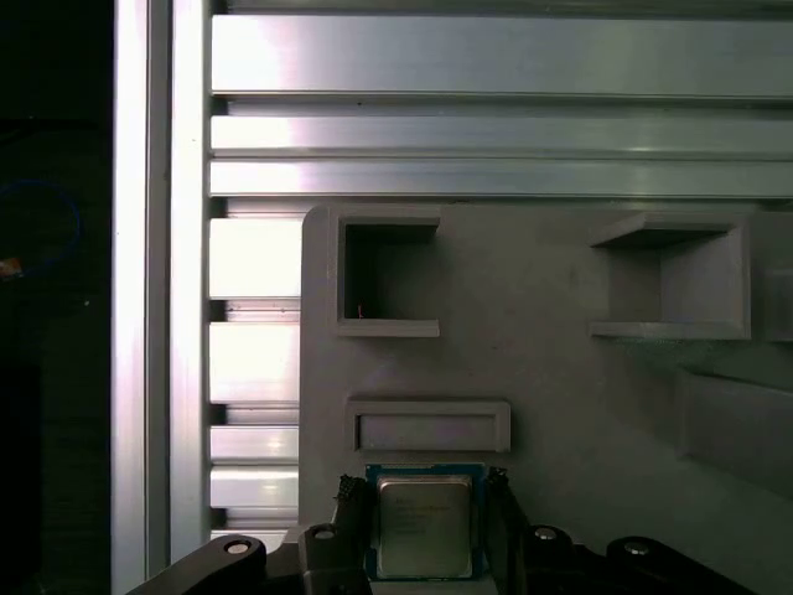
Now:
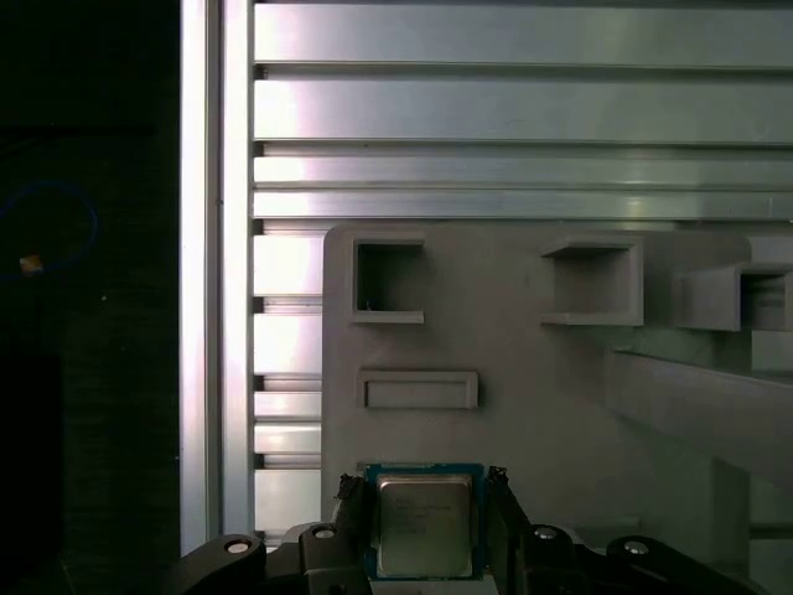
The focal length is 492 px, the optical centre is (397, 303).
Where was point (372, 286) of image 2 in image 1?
[365, 287]
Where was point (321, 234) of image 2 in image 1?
[300, 217]
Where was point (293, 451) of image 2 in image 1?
[260, 505]
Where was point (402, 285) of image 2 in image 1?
[407, 285]
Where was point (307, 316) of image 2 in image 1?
[282, 326]
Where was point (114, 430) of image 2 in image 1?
[96, 444]
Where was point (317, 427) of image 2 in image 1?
[293, 472]
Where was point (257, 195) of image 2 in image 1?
[215, 165]
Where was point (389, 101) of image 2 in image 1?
[390, 43]
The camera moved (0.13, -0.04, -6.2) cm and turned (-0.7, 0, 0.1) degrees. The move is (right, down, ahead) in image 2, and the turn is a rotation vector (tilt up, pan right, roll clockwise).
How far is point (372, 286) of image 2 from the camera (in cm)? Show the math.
Match in image 1: (365, 287)
Lens distortion: small
Without the rotation = (365, 287) rotated by (0.7, 0, -0.1) degrees = (365, 281)
Parallax in x = 365 - 372 = -7 px, too small to triangulate
Depth ≈ 24.5 cm
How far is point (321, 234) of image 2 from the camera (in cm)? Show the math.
Match in image 1: (300, 217)
Lens distortion: small
Without the rotation = (300, 217) rotated by (0.7, 0, -0.1) degrees = (300, 211)
Parallax in y = 211 - 234 = -23 px
Pixels from centre = 211 - 303 = -92 px
Depth = (focal length · move down - pixels from centre · move ahead) / parallax = (492 · (-0.04) - (-92) · (-6.2)) / (-23) = (-19.68 - 570.4) / (-23) = -590.08 / (-23) = 25.7 cm
